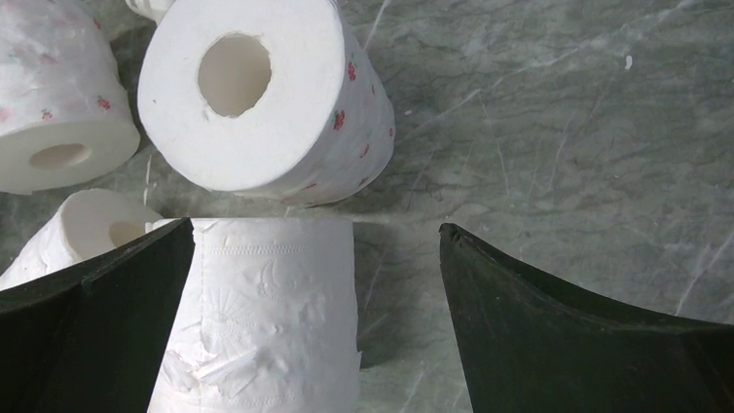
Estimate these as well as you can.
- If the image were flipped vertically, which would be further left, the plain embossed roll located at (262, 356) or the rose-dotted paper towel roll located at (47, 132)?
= the rose-dotted paper towel roll
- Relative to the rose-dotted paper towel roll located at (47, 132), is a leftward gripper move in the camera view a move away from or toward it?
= toward
